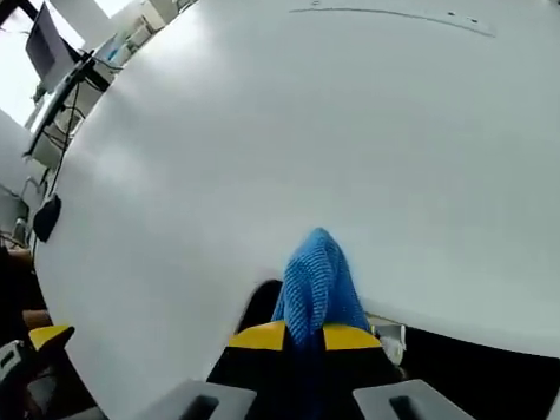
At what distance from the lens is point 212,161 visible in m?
0.21

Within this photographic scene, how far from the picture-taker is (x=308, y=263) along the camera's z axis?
4.12 inches

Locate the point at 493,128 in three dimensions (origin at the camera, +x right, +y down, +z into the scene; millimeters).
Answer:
(170, -66, 135)

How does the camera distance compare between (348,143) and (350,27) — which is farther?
(350,27)

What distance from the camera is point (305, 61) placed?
0.730 ft

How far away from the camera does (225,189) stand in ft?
0.62

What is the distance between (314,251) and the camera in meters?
0.11

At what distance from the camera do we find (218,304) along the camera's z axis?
156 mm

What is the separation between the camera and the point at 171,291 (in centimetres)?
17.2

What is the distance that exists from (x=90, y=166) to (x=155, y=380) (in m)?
0.34

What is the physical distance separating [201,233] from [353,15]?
0.32 m

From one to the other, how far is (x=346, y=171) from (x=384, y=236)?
5.2cm

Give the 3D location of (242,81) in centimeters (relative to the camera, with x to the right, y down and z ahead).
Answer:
(-4.2, -13.8, 24.0)

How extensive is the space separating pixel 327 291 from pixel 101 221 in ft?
0.89

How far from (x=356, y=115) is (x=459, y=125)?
0.08m

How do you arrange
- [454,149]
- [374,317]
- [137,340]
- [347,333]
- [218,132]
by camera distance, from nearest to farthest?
[347,333]
[374,317]
[454,149]
[137,340]
[218,132]

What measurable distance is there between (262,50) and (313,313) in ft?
0.95

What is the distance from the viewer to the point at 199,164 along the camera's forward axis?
0.21 metres

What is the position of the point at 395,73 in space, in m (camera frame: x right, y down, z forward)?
(0.104, -0.124, 0.183)

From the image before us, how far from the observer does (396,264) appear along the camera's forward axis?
13.0 centimetres

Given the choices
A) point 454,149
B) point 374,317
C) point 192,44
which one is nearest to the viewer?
point 374,317

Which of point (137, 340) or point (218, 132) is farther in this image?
point (218, 132)

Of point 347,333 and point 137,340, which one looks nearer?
point 347,333
